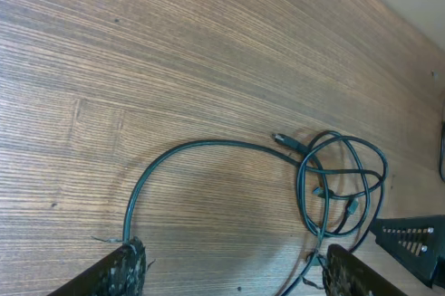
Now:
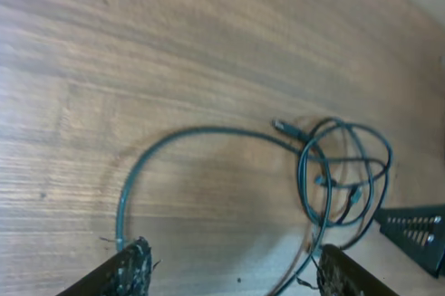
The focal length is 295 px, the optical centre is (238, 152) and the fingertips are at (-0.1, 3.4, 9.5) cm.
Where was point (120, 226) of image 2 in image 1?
[126, 235]
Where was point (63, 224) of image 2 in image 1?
[72, 233]
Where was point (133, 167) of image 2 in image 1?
[140, 178]
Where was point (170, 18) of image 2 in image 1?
[177, 36]
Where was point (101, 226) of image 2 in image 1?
[108, 235]
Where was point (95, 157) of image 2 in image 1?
[104, 167]
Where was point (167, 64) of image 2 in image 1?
[173, 80]
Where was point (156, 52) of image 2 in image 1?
[163, 69]
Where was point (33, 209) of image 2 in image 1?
[43, 218]
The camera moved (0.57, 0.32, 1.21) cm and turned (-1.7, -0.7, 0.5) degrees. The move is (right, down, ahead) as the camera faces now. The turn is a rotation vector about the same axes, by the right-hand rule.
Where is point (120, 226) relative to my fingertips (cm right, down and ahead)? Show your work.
In image 1: (126, 235)
Lens distortion: small
Without the rotation = (126, 235) rotated by (1.7, 0.7, -0.5) degrees = (132, 226)
Parallax in x = 132 - 120 = 12 px
Pixels from centre = 132 - 238 = -106 px
Depth = (focal length * move right - pixels from centre * move ahead) / parallax = (295 * 0.57 - (-106) * 1.21) / 12 = (168.15 - (-128.26)) / 12 = 296.41 / 12 = 24.7 cm
Right of the camera ~ -10.0 cm
Down from the camera ~ 6.3 cm
Offset = (right, down, depth) - fingertips = (-10.0, 6.3, 24.7) - (-0.1, 3.4, 9.5) = (-9.9, 2.9, 15.2) cm
Between the fingers? no
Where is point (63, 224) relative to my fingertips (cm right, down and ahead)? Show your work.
In image 1: (72, 233)
Lens distortion: small
Without the rotation = (72, 233) rotated by (1.7, 0.7, -0.5) degrees = (79, 225)
Parallax in x = 79 - 63 = 16 px
Pixels from centre = 79 - 238 = -159 px
Depth = (focal length * move right - pixels from centre * move ahead) / parallax = (295 * 0.57 - (-159) * 1.21) / 16 = (168.15 - (-192.39)) / 16 = 360.54 / 16 = 22.5 cm
Right of the camera ~ -13.5 cm
Down from the camera ~ 5.6 cm
Offset = (right, down, depth) - fingertips = (-13.5, 5.6, 22.5) - (-0.1, 3.4, 9.5) = (-13.4, 2.2, 13.0) cm
Between the fingers? no
